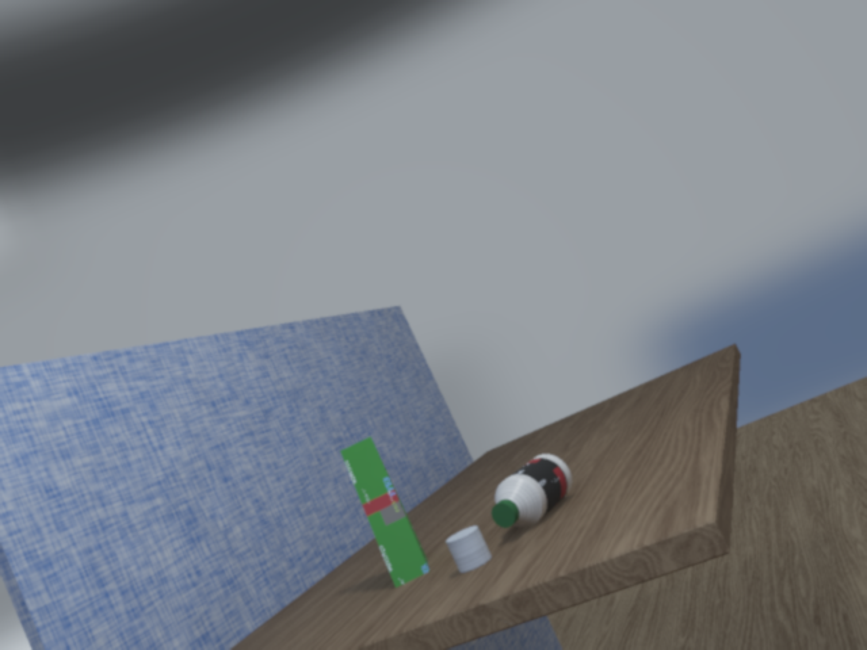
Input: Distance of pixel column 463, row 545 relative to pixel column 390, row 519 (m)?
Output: Around 0.165 m.
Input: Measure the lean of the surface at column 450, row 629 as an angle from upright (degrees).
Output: Around 0 deg.
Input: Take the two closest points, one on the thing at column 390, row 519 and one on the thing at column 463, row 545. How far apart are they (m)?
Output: Around 0.082 m.
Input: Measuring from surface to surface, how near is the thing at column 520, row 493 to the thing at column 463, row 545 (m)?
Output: Around 0.033 m.
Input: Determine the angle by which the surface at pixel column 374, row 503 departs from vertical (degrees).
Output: Around 27 deg.
